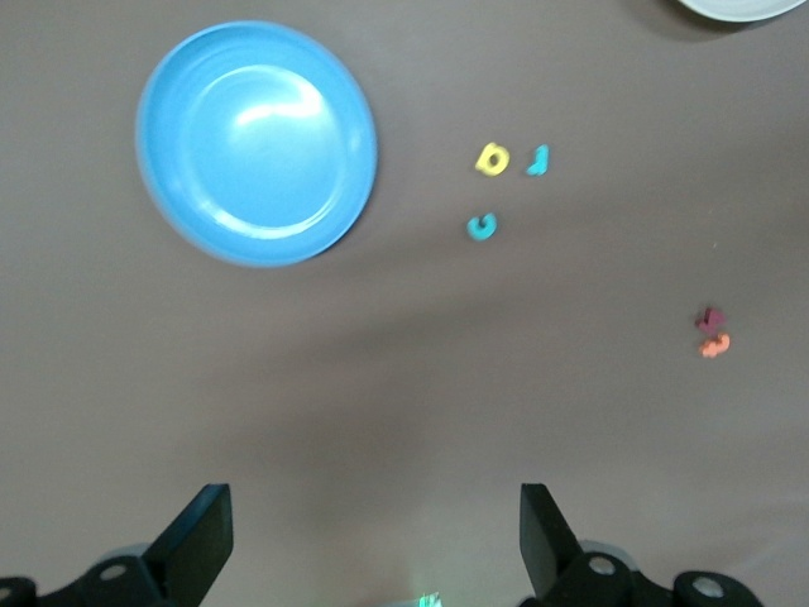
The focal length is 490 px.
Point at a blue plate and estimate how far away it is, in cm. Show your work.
Position in the image: (257, 135)
Edge pixels: (137, 144), (376, 144)
Size in pixels = 376 - 137 = 239 px
Real size ≈ 20.1 cm
Depth = focal length · real size / size in pixels = 490 · 20.1 / 239 = 41.2 cm
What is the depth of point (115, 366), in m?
0.492
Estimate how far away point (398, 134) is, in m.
0.440
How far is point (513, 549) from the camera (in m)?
0.599
